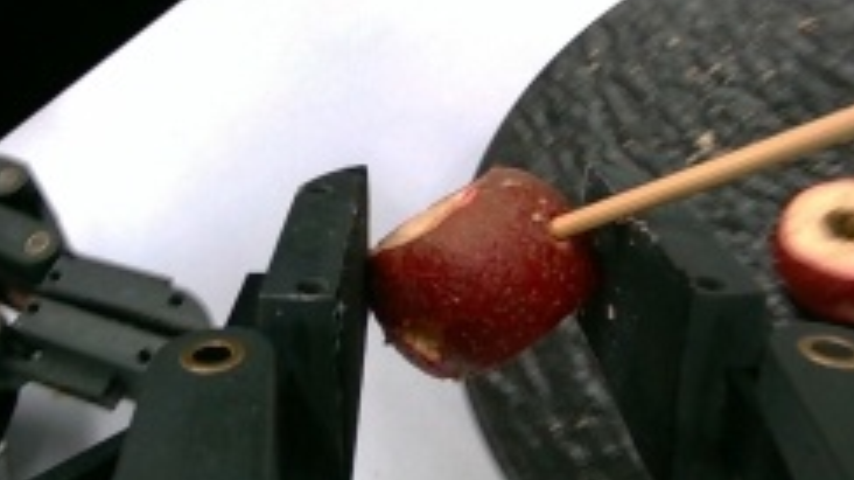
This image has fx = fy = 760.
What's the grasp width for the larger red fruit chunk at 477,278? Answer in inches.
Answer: 0.9 in
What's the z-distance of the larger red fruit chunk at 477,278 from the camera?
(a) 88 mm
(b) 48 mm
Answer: a
